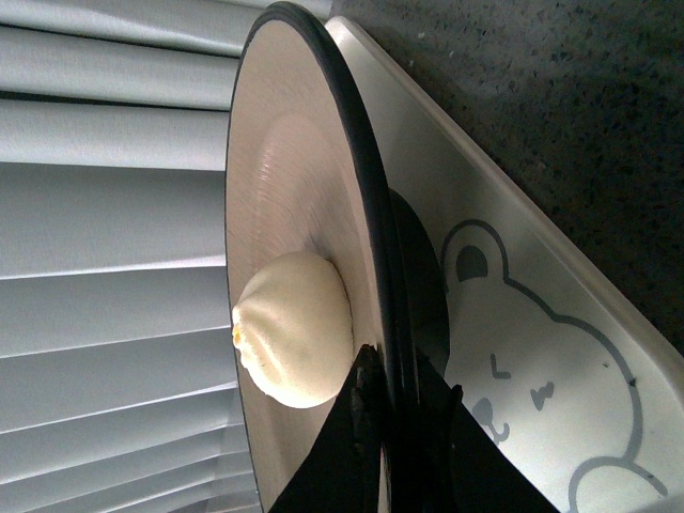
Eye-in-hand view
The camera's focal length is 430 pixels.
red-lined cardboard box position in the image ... No red-lined cardboard box in view.
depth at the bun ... 6 in.
